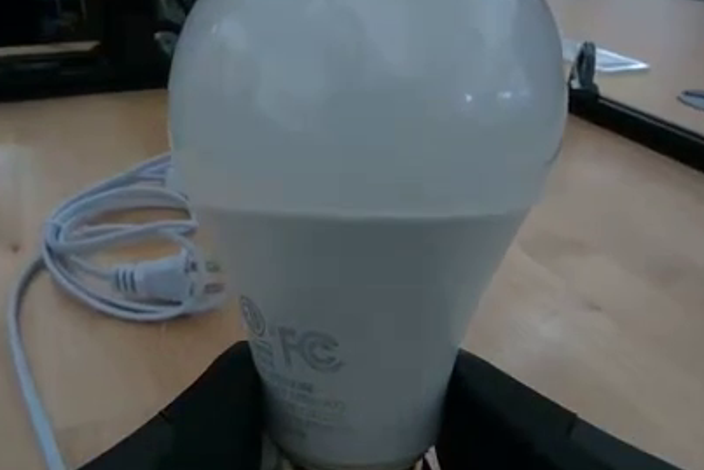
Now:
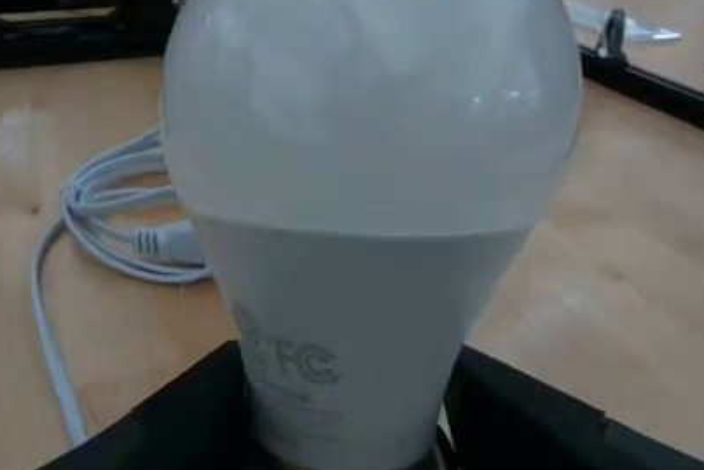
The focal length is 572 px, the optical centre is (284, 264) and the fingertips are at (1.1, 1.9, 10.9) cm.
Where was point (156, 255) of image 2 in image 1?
[134, 293]
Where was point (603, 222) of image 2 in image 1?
[580, 253]
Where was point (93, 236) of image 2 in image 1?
[71, 274]
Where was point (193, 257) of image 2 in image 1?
[171, 294]
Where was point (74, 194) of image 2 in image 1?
[53, 231]
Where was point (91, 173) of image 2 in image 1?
[71, 210]
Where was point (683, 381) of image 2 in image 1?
[658, 412]
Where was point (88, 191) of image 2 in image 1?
[67, 228]
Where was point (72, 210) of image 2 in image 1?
[51, 248]
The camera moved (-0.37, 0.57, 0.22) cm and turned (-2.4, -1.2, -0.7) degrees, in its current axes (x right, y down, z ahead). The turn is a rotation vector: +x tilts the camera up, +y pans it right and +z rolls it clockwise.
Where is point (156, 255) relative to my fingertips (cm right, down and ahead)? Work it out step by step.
Same point in image 1: (134, 293)
Lens distortion: small
Without the rotation = (134, 293) rotated by (2.4, 1.2, 0.7) degrees = (147, 267)
Disparity in y = 267 - 255 = 12 px
Pixels from centre = 267 - 264 = 3 px
Depth = (focal length * move down - pixels from centre * move ahead) / disparity = (572 * 0.57 - 3 * 0.22) / 12 = (326.04 - 0.66) / 12 = 325.38 / 12 = 27.1 cm
Right of the camera = (x - centre x) * depth / focal length = (156 - 284) * 27.1 / 572 = -6.1 cm
Down from the camera = (y - centre y) * depth / focal length = (255 - 264) * 27.1 / 572 = -0.4 cm
Offset = (right, down, depth) - fingertips = (-6.1, -0.4, 27.1) - (1.1, 1.9, 10.9) = (-7.2, -2.3, 16.2) cm
Is that point where the fingertips would close? no
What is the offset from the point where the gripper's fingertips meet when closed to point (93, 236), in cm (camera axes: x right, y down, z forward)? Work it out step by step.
Same point in image 1: (71, 274)
Lens distortion: small
Without the rotation = (71, 274) rotated by (2.4, 1.2, 0.7) degrees = (85, 248)
Disparity in y = 248 - 236 = 12 px
Pixels from centre = 248 - 264 = -16 px
Depth = (focal length * move down - pixels from centre * move ahead) / disparity = (572 * 0.57 - (-16) * 0.22) / 12 = (326.04 - (-3.52)) / 12 = 329.56 / 12 = 27.5 cm
Right of the camera = (x - centre x) * depth / focal length = (93 - 284) * 27.5 / 572 = -9.2 cm
Down from the camera = (y - centre y) * depth / focal length = (236 - 264) * 27.5 / 572 = -1.3 cm
Offset = (right, down, depth) - fingertips = (-9.2, -1.3, 27.5) - (1.1, 1.9, 10.9) = (-10.3, -3.2, 16.6) cm
Is that point where the fingertips would close? no
